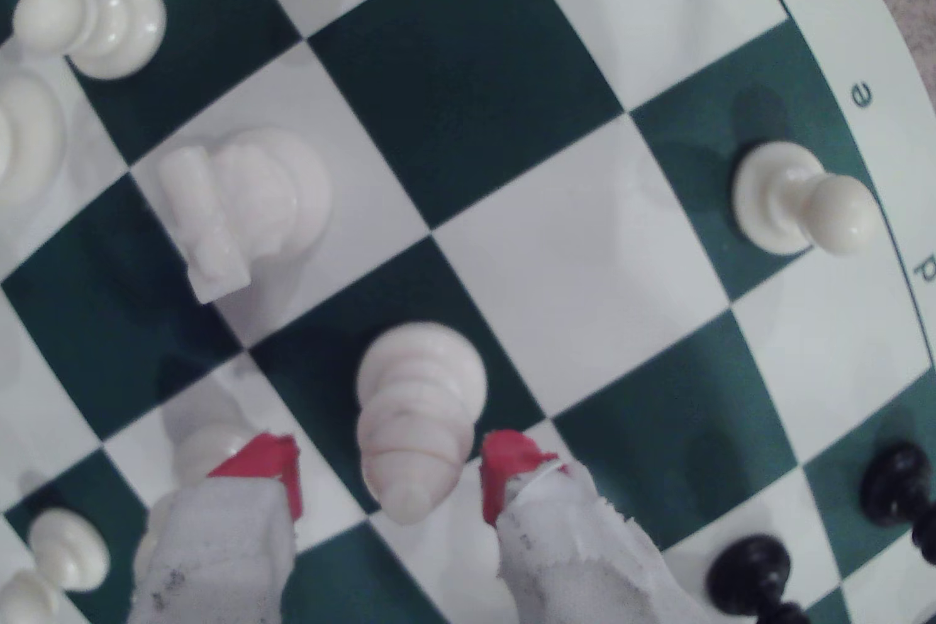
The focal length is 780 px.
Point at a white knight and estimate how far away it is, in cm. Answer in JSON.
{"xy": [245, 206], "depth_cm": 9.8}
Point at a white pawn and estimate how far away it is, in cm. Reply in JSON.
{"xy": [805, 206], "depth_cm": 9.8}
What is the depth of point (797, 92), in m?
0.115
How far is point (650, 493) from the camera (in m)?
0.132
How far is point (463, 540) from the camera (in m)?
0.137
